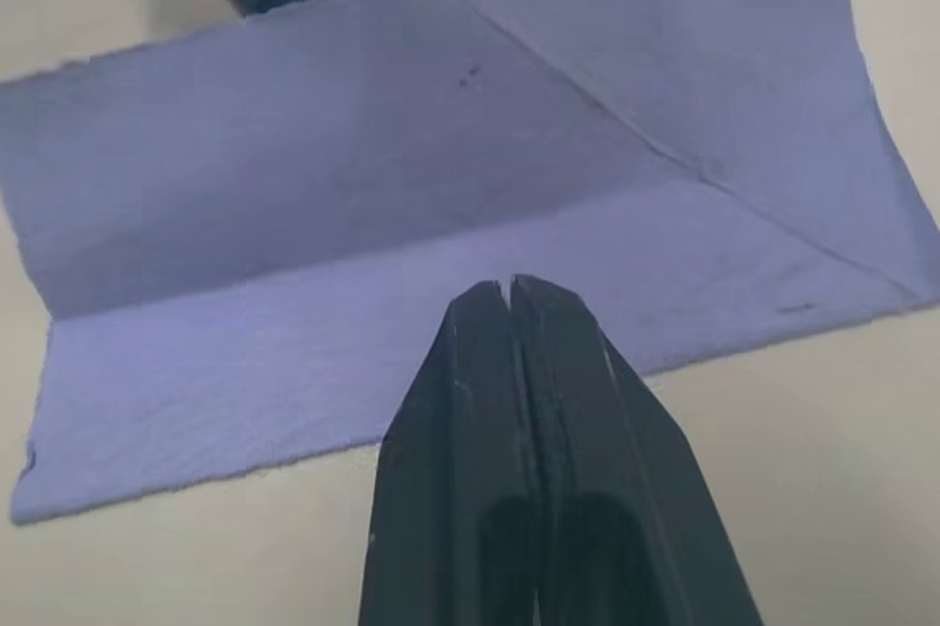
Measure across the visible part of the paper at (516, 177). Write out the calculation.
Actual size ≈ 15.2 cm
Endpoints: (42, 296), (872, 88)
Apparent size = √((872 - 42)² + (296 - 88)²) = 856 px
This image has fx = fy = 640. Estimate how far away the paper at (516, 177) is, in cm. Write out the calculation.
Distance from the camera = focal length · actual size / apparent size = 640 · 15.2 / 856 = 11.4 cm
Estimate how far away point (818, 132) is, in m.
0.113
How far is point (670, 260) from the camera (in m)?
0.108
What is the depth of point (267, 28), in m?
0.099
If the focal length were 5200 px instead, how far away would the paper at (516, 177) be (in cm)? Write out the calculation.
Distance from the camera = focal length · actual size / apparent size = 5200 · 15.2 / 856 = 92.3 cm
